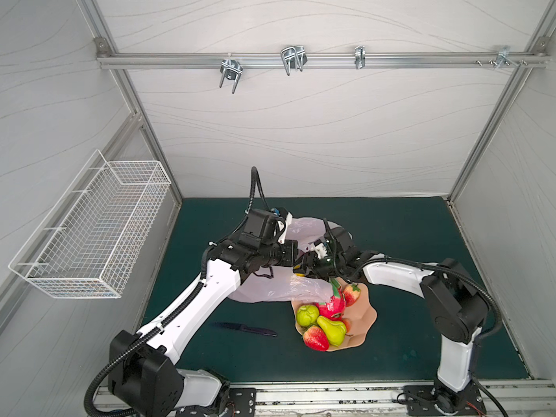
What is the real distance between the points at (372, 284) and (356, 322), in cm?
24.7
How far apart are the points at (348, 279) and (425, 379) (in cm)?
37.3
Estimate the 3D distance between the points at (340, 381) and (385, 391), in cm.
12.3
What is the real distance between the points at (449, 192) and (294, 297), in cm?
88.3
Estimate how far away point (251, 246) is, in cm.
60.8
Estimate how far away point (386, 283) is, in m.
0.64
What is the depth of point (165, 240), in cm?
116.4
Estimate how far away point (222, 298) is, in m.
0.52
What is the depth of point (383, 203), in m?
1.24
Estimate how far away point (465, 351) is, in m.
0.56
